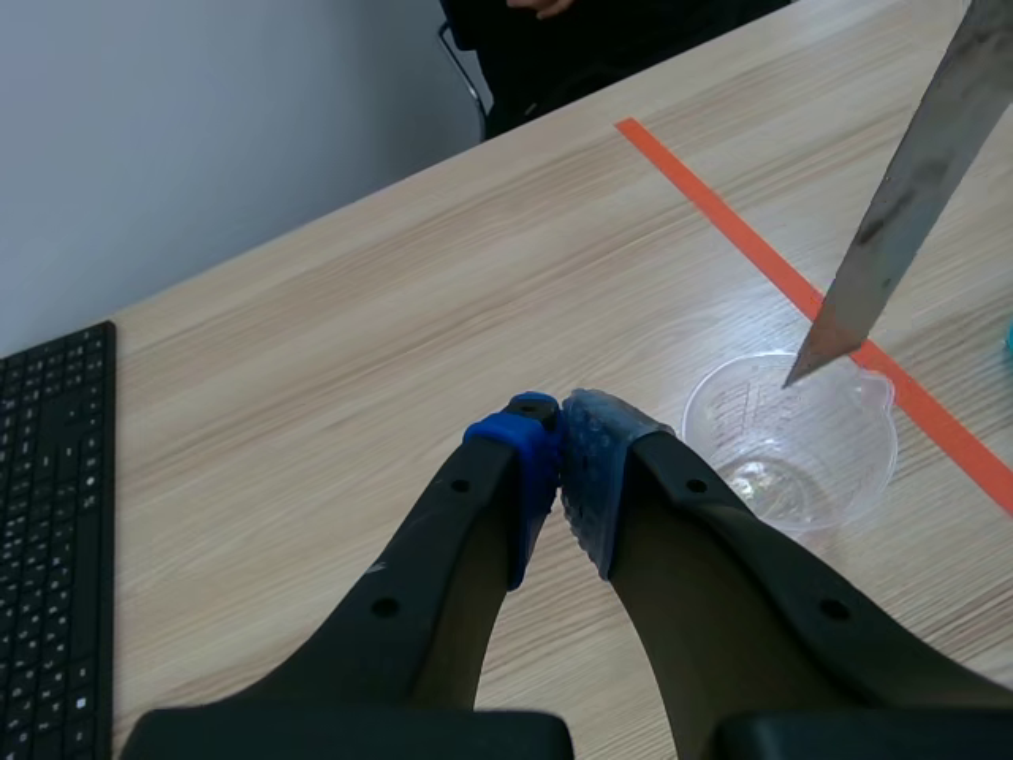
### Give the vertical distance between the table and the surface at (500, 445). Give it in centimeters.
~28.9 cm.

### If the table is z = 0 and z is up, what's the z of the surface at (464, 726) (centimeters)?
~31.9 cm.

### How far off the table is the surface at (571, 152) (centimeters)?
~0.0 cm.

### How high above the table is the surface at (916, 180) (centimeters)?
~24.7 cm.

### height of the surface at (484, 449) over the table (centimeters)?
~29.0 cm.

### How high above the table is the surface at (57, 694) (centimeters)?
~1.5 cm.

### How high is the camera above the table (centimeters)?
~35.7 cm.

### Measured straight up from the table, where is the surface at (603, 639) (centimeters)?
~0.0 cm.

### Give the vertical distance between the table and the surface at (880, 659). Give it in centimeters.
~30.3 cm.

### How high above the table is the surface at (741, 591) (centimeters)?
~29.7 cm.

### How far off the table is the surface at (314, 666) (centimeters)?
~31.1 cm.

